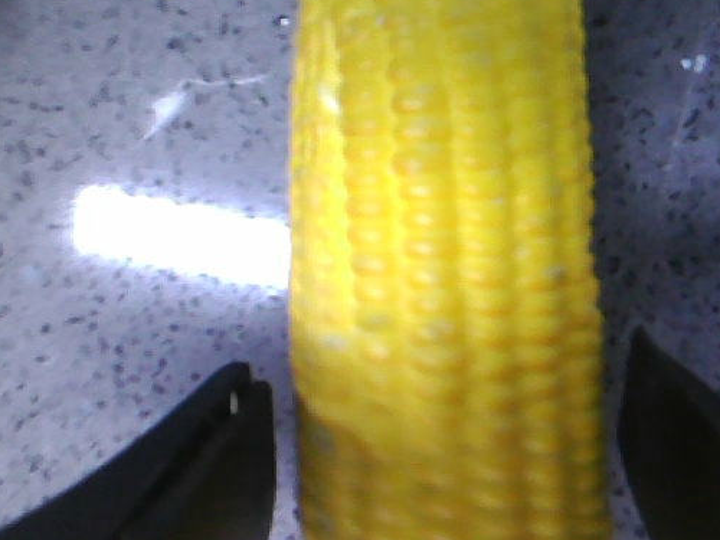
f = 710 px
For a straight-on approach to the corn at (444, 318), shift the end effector 0.00 m to the left and 0.03 m up.
